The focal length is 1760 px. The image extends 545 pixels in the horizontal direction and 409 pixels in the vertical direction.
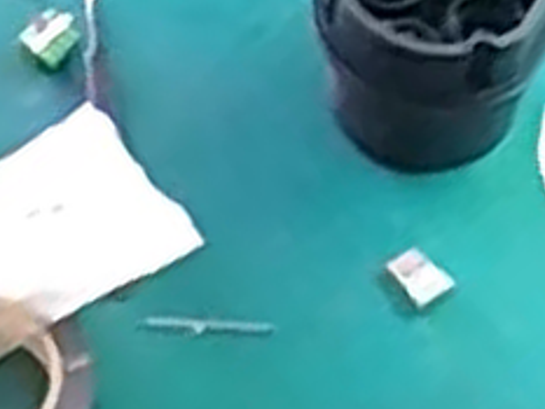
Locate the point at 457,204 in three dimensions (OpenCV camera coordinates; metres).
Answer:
(0.061, 0.000, 0.583)

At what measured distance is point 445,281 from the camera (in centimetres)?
56.5

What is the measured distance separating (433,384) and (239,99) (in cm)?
12.0

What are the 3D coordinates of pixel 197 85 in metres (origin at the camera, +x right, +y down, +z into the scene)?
(-0.026, -0.041, 0.604)

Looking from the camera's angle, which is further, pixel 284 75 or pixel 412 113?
pixel 284 75

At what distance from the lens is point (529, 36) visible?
53.0 centimetres

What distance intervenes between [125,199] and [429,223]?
10.3 centimetres

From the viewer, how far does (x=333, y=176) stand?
58.4cm

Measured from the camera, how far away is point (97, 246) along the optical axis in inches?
21.15

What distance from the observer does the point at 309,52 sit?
2.009 feet

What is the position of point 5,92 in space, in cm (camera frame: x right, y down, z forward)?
(-9.0, -3.8, 59.5)

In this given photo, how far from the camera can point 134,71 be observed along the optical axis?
0.603m

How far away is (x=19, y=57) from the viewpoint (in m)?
0.598

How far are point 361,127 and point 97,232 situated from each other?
9.4 centimetres

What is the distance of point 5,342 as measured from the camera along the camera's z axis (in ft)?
1.756

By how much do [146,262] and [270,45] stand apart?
0.376ft

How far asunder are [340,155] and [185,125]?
53mm

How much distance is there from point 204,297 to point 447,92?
10.1 cm

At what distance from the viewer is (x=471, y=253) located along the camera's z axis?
57.5 centimetres
